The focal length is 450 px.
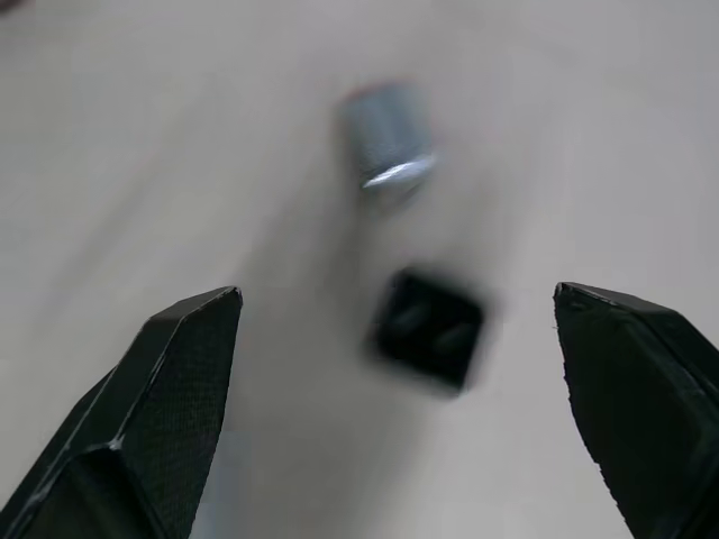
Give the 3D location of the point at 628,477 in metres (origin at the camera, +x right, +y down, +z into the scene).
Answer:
(0.044, 0.034, 0.070)

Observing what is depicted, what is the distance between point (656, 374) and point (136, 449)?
0.240 feet

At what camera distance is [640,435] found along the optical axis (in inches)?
2.64

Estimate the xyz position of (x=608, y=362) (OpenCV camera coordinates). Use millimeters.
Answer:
(44, 16, 76)

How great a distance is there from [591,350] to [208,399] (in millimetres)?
71

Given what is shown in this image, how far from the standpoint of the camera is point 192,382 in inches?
2.88

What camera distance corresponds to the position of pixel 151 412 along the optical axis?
0.06m

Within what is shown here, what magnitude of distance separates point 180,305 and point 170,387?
2.0 centimetres

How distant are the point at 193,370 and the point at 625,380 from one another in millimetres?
71

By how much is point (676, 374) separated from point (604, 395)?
0.02 metres

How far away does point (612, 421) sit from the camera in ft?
0.24

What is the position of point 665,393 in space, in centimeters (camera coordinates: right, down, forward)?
(4.4, 1.8, 6.2)

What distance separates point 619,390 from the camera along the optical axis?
7.3 cm

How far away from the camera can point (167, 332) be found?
2.70 inches

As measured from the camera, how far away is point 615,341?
7.4 centimetres

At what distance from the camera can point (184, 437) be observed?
69mm

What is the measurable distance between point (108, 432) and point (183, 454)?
1.6 cm

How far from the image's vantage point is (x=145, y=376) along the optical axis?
62mm
